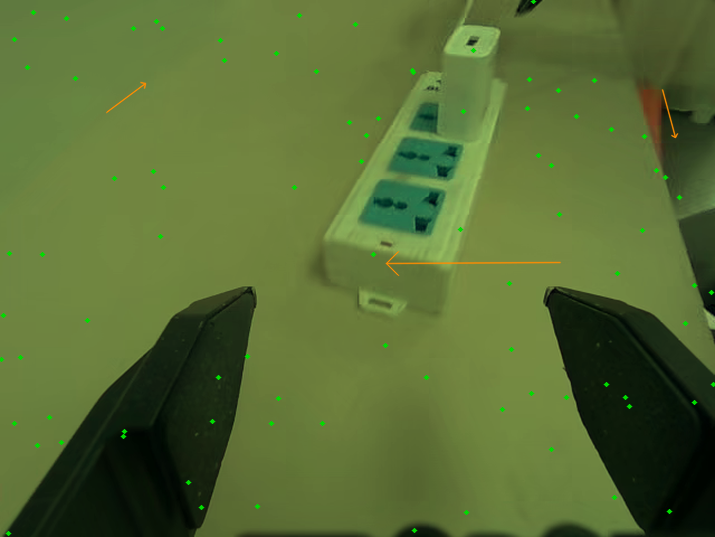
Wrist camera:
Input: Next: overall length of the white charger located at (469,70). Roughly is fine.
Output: I'd put the white charger located at (469,70) at 54 mm.
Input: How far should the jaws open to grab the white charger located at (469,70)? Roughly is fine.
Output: Best guess: 24 mm.
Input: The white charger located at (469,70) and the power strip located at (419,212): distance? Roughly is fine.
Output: Looks like 74 mm.
